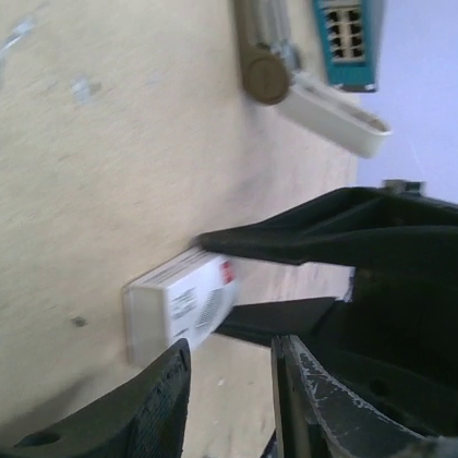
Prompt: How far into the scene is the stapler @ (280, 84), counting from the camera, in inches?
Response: The estimated depth of the stapler @ (280, 84) from the camera is 8.8 in.

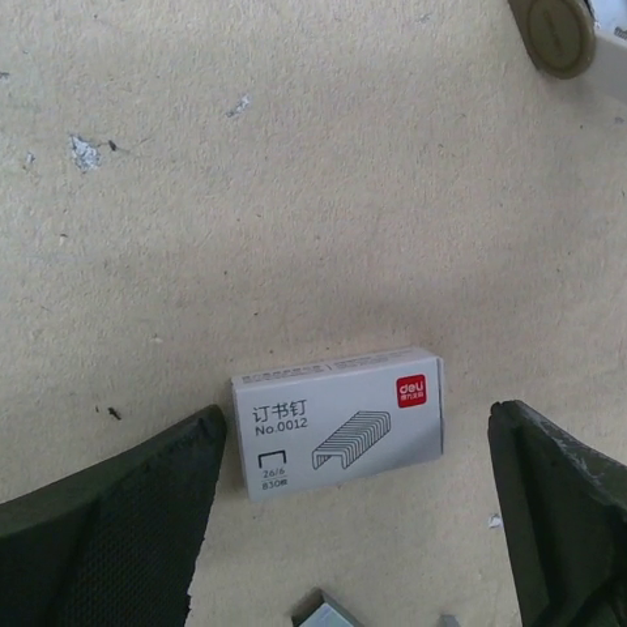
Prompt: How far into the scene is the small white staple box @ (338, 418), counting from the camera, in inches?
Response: The estimated depth of the small white staple box @ (338, 418) from the camera is 5.8 in.

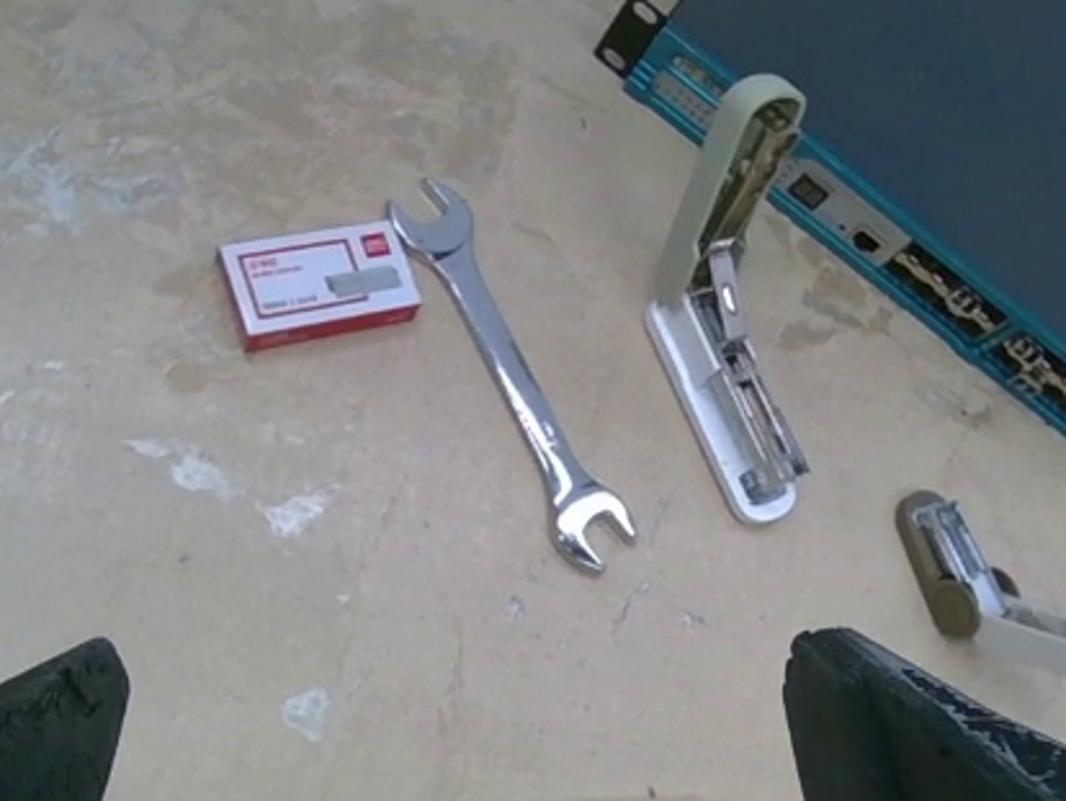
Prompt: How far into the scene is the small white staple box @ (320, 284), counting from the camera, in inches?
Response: The estimated depth of the small white staple box @ (320, 284) from the camera is 16.1 in.

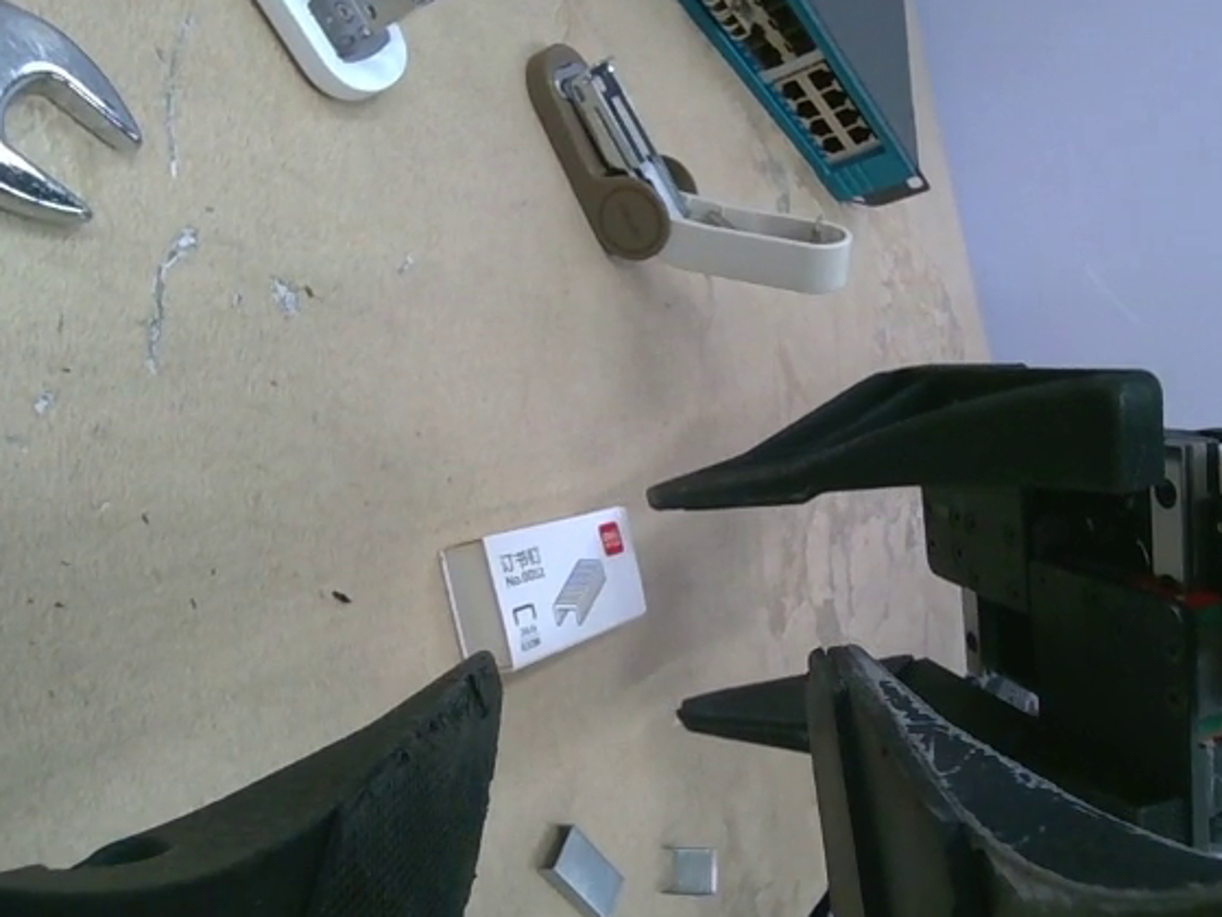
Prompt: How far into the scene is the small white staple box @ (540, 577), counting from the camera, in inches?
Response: The estimated depth of the small white staple box @ (540, 577) from the camera is 8.7 in.

